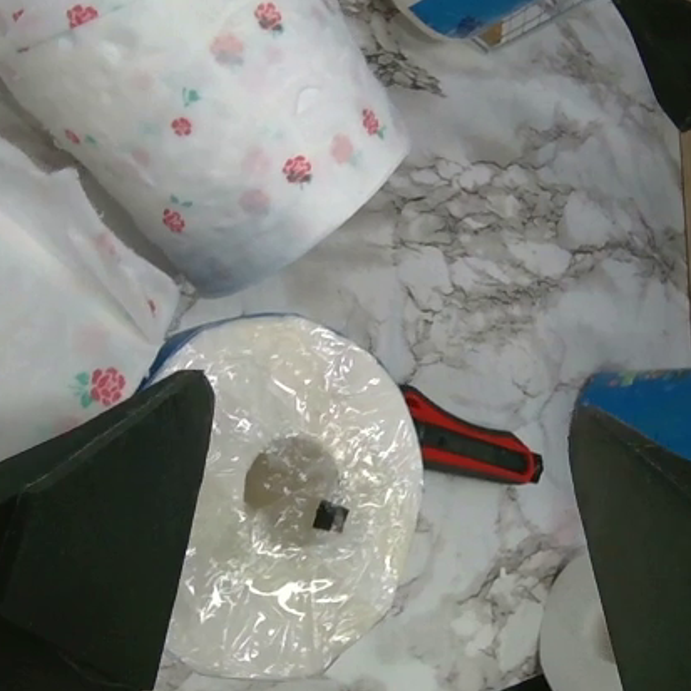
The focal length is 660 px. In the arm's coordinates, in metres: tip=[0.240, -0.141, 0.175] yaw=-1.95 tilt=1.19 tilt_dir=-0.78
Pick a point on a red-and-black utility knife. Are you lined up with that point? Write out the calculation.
Red-and-black utility knife: at (457, 447)
Going straight down, the gripper lands at: (253, 426)
Gap right in the image: about 0.187 m
Gap up in the image: about -0.008 m
Image right, in the arm's axes = (cos(yaw), sin(yaw)) = (cos(-1.95), sin(-1.95)) = (-0.370, -0.929)
Image up, in the arm's axes = (-sin(yaw), cos(yaw)) = (0.929, -0.370)
Move = gap right * image right + gap up * image up = 0.187 * (-0.370, -0.929) + (-0.008) * (0.929, -0.370) = (-0.077, -0.171) m
Target = tip + move = (0.240, -0.141) + (-0.077, -0.171) = (0.163, -0.312) m
Length of the move = sqrt((-0.077)^2 + (-0.171)^2) = 0.188 m
Lined up (within 0.02 m)? 0.188 >= 0.02, so no
